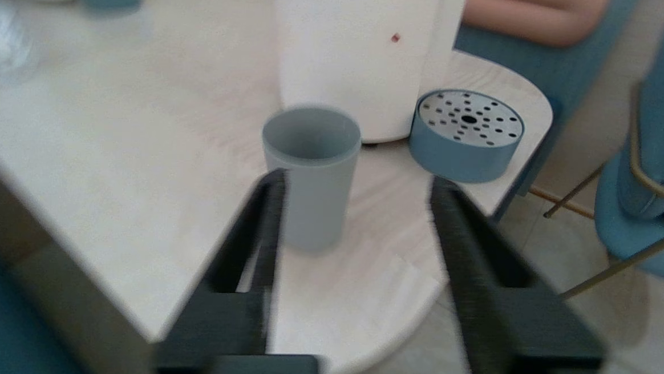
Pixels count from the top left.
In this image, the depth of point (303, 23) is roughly 36.8 centimetres.
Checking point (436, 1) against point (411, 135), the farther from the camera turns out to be point (411, 135).
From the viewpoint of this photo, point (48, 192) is 40.2 centimetres away.
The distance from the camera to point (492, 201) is 40.6 centimetres.
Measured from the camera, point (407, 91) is 40.8 centimetres away.
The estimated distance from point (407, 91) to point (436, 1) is 9.1 centimetres.
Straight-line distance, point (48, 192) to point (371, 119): 36.7 centimetres.
